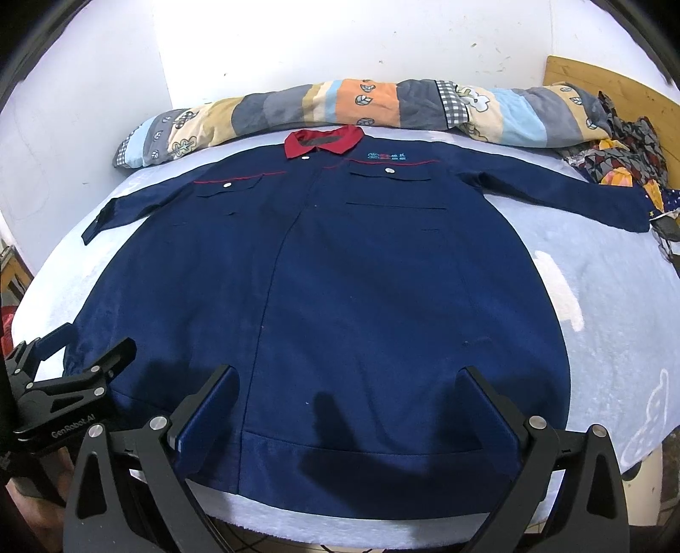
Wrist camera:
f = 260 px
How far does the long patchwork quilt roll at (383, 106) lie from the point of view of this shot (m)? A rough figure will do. Approximately 0.52 meters
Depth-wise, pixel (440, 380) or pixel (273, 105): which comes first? Pixel (440, 380)
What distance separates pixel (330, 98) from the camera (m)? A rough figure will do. Approximately 0.53 meters
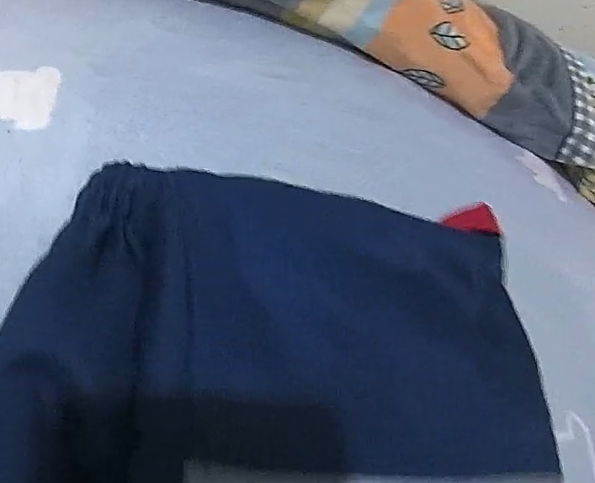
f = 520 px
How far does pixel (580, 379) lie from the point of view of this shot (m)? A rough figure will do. Approximately 0.33 meters
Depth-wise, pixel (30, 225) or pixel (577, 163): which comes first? Pixel (30, 225)
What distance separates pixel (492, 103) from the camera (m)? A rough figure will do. Approximately 0.58 meters
